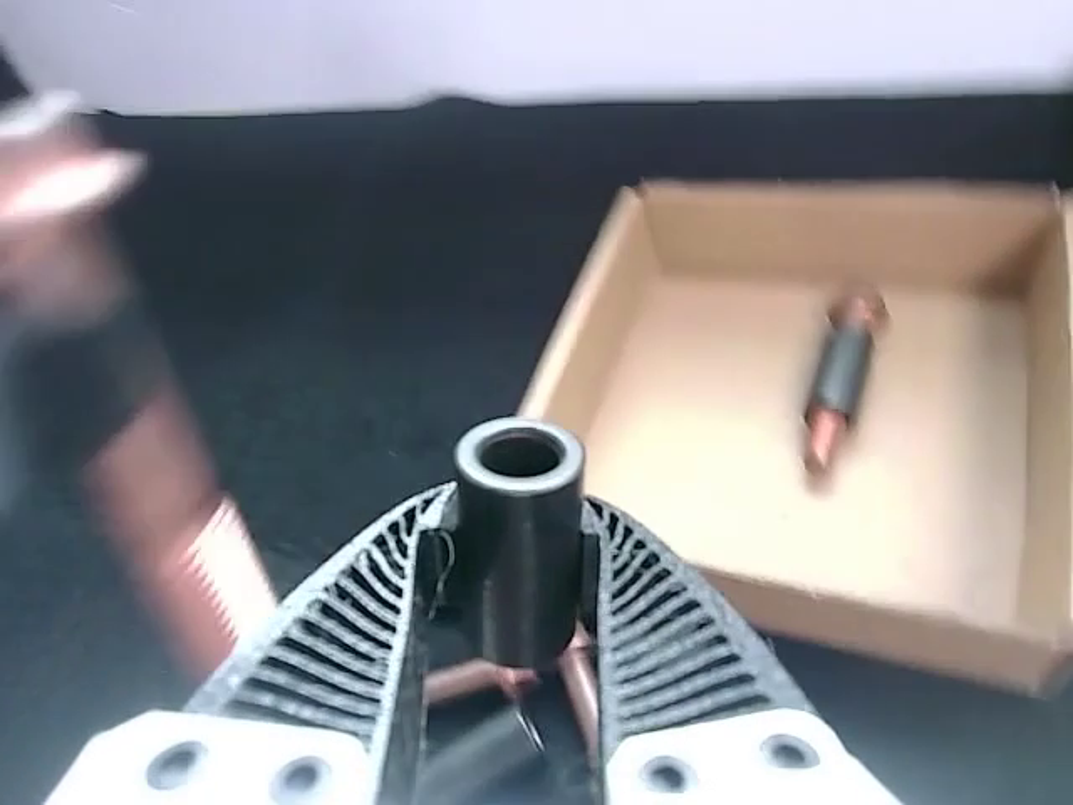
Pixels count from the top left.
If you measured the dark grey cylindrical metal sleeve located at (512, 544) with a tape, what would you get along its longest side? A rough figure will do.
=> Probably 4 centimetres.
